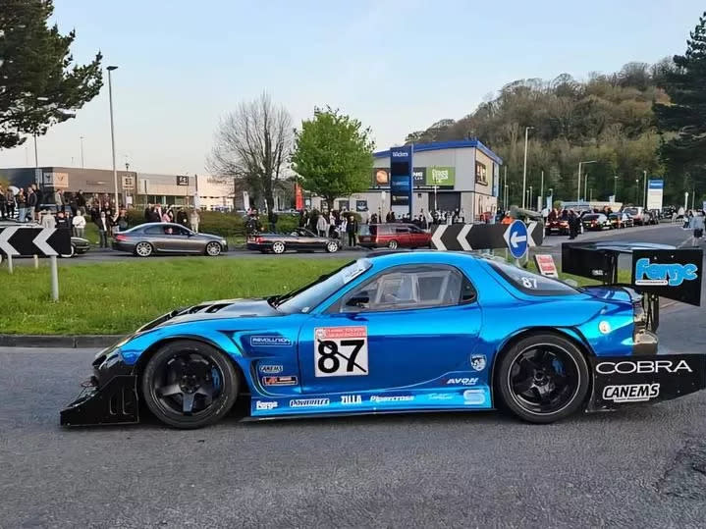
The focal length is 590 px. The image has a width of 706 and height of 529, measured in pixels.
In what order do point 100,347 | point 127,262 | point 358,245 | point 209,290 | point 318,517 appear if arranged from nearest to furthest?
1. point 318,517
2. point 100,347
3. point 209,290
4. point 127,262
5. point 358,245

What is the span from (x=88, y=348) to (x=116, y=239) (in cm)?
1551

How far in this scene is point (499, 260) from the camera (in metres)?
5.35

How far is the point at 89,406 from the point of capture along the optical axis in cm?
455

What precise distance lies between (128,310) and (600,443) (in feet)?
25.3

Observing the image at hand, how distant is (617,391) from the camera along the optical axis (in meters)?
4.64

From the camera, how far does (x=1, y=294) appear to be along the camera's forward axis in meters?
10.6

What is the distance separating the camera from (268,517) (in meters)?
3.18

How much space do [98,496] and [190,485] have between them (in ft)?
1.71

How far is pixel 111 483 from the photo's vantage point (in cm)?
365

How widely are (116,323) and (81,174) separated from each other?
261 ft

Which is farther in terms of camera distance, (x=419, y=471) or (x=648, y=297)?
(x=648, y=297)

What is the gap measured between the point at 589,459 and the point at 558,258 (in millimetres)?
16965

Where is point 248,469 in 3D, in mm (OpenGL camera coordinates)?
(-671, -1324, -3821)

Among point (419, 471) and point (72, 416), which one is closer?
point (419, 471)

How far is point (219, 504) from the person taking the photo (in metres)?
3.34

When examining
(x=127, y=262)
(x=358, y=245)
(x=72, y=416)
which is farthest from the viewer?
(x=358, y=245)

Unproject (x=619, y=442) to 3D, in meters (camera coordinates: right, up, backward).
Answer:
(1.95, -1.30, -4.30)

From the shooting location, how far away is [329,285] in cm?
503

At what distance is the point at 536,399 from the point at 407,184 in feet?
150

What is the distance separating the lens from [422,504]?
3.31 metres

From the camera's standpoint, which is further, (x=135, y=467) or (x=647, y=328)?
(x=647, y=328)

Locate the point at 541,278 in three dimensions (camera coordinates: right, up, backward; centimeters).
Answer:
(165, -12, -515)
